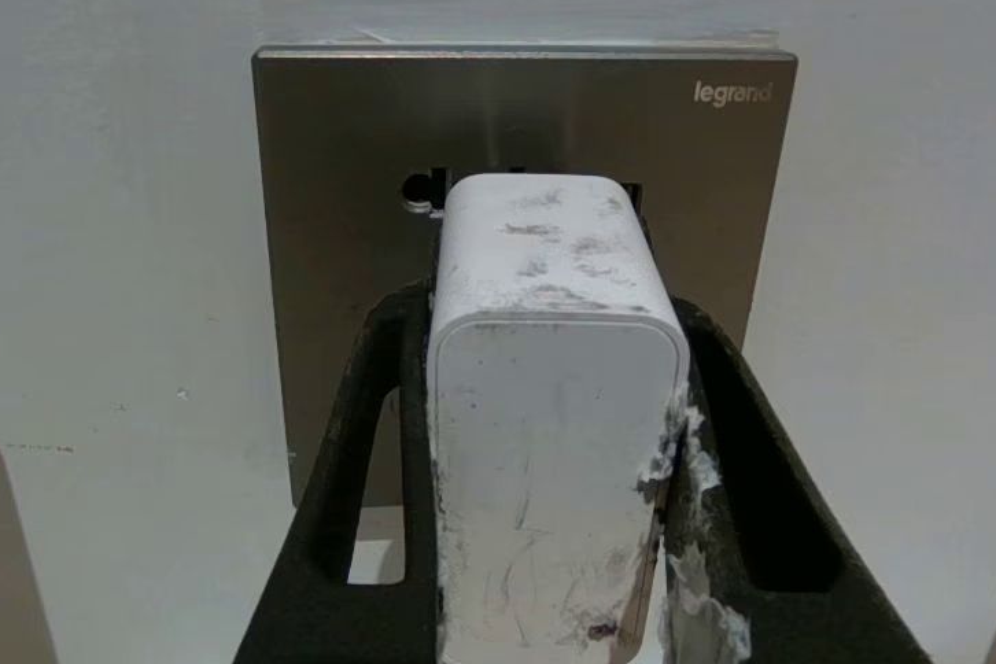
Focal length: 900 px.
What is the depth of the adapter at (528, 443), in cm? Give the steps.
Actual span ≈ 2.5 cm
Edges: (430, 443), (675, 443)
Span in pixels = 675 − 430 = 245 px
Distance = focal length × actual span / span in pixels = 900 × 2.5 / 245 = 9.2 cm
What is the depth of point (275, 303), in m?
0.148
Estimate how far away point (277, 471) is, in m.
0.179
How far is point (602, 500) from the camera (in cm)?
9.4
